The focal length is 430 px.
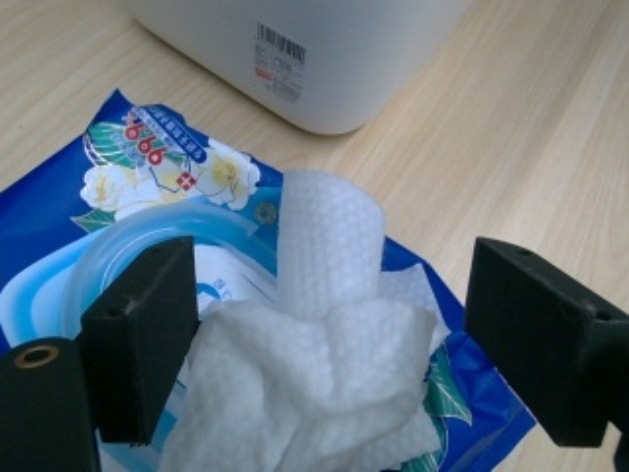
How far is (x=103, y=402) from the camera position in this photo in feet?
0.224

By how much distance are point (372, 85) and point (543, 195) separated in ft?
0.398

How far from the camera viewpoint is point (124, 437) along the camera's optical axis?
70 millimetres

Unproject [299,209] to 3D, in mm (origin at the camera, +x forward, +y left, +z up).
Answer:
(130, 5, 8)

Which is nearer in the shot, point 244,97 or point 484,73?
point 244,97

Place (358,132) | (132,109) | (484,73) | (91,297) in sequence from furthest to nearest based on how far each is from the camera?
(484,73) > (358,132) > (132,109) > (91,297)

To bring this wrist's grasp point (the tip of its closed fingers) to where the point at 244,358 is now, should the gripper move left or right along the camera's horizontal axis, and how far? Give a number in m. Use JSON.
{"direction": "left", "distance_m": 0.019}

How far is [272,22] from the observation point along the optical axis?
6.96 inches

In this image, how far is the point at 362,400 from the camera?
84 millimetres

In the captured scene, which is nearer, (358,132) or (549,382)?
(549,382)

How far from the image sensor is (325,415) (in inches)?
3.20

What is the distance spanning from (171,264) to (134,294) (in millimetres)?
13

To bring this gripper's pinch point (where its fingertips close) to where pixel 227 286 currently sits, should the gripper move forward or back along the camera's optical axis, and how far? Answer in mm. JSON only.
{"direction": "forward", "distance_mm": 32}

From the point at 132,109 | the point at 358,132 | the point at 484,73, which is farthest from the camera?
the point at 484,73

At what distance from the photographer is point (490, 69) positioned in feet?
0.923

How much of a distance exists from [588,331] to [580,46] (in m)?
0.315

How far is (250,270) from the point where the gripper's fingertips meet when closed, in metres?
0.047

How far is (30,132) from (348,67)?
16.3 cm

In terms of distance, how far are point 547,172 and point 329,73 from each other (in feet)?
0.490

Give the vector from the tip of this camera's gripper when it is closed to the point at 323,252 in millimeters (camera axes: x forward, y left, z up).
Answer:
(6, 2, 3)

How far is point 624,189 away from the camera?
257mm

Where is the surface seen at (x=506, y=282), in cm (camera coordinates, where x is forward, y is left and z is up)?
(8.8, -3.9, -0.9)

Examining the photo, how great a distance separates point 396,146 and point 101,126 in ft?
0.505

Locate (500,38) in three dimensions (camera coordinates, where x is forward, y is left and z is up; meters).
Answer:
(0.296, -0.127, 0.135)

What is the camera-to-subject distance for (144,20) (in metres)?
0.233

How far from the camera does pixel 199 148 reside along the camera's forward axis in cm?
15.7

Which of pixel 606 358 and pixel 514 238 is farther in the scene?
pixel 514 238
